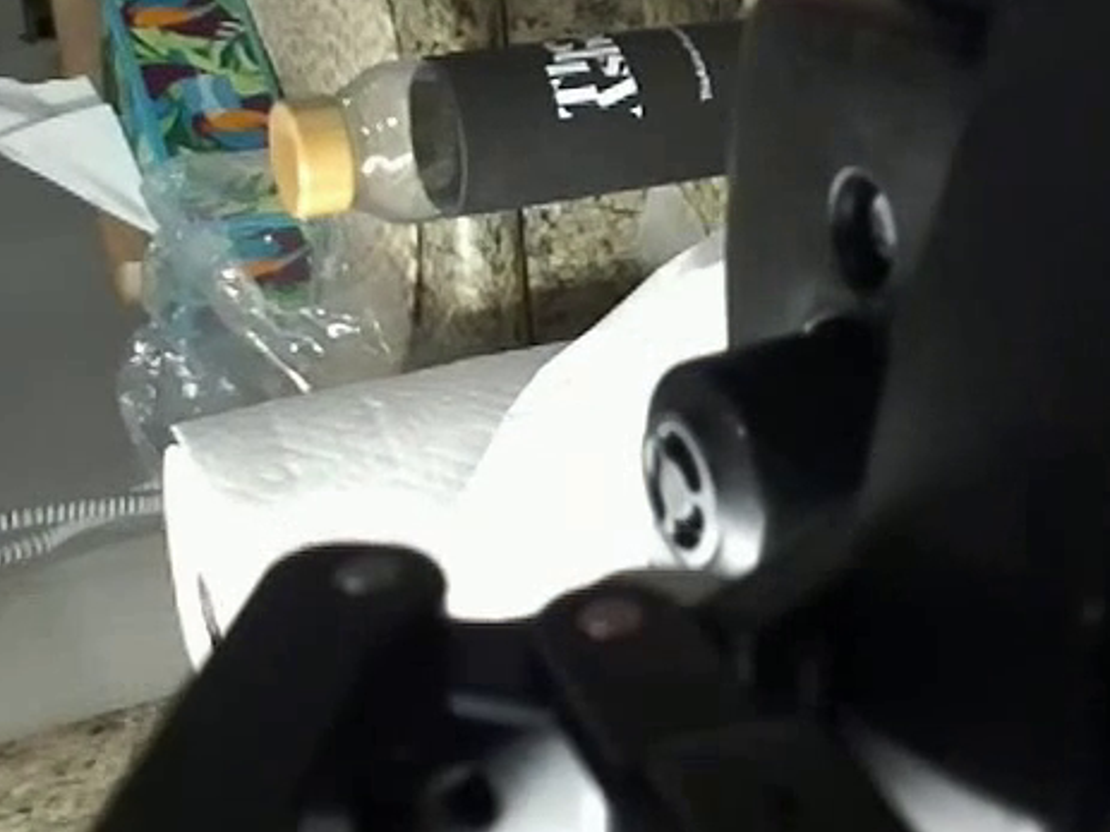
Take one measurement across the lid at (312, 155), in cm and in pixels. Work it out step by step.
Actual size ~ 4.8 cm
Edge pixels: (312, 99), (312, 216)
Size in the image = 216 - 99 = 117 px
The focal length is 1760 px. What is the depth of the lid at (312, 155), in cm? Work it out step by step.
Distance from the camera = focal length * actual size / size in the image = 1760 * 4.8 / 117 = 72.2 cm
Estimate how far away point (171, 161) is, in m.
0.992
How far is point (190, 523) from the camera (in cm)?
77.7
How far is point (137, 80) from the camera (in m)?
1.096
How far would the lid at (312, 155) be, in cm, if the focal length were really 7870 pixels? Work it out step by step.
Distance from the camera = focal length * actual size / size in the image = 7870 * 4.8 / 117 = 322.9 cm
